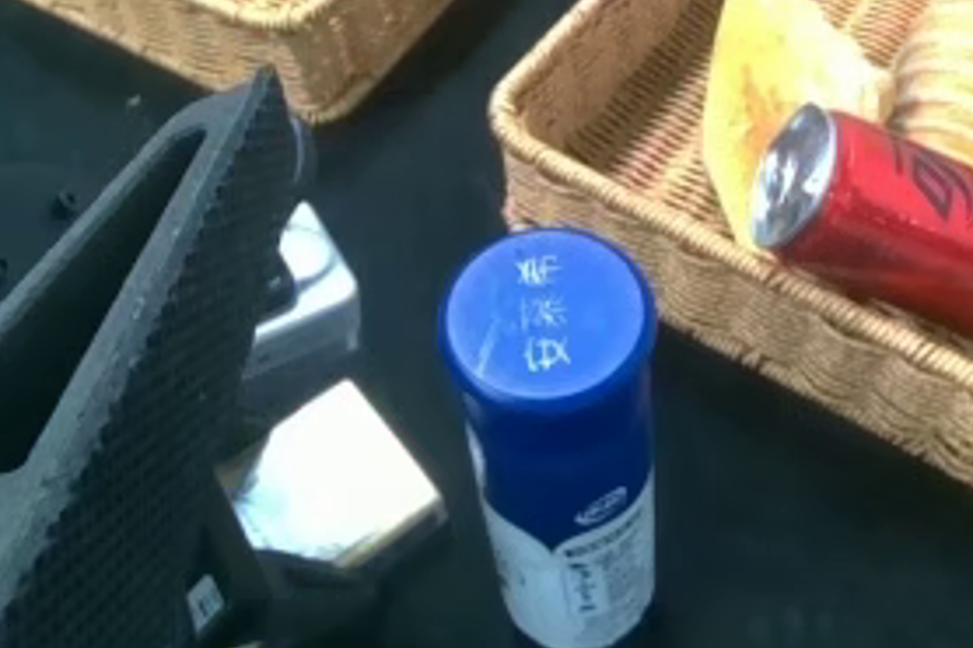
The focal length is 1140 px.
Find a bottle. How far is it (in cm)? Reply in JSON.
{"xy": [554, 436], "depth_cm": 25.5}
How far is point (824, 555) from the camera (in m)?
0.394
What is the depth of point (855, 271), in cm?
37.7
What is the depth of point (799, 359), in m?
0.417
